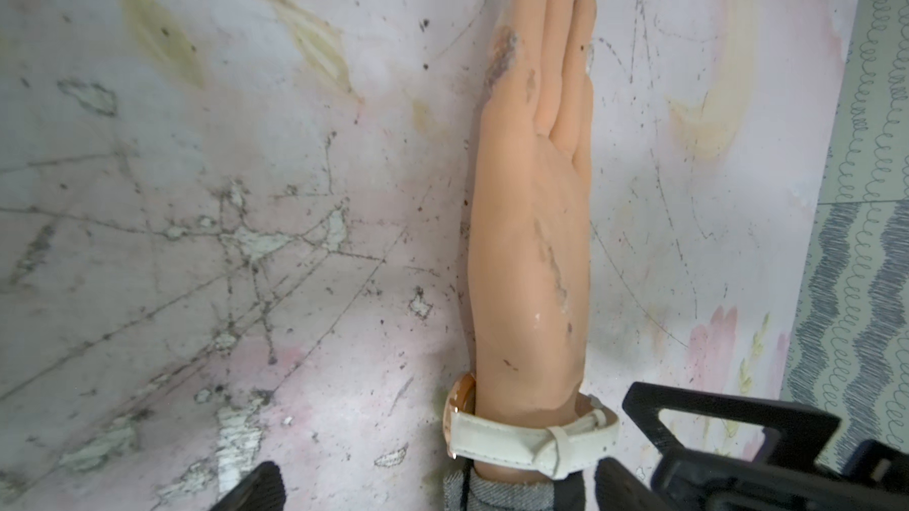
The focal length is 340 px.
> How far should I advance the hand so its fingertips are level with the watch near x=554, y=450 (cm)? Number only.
2.0
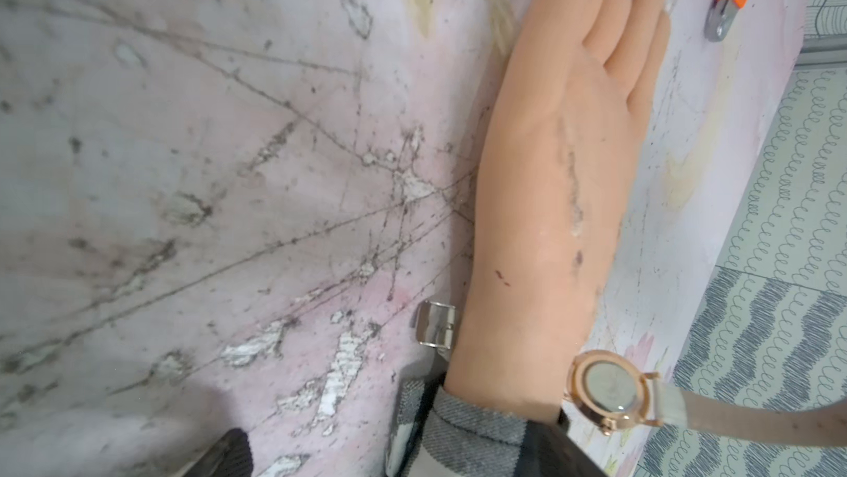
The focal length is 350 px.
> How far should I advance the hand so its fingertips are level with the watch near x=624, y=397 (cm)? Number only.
4.5
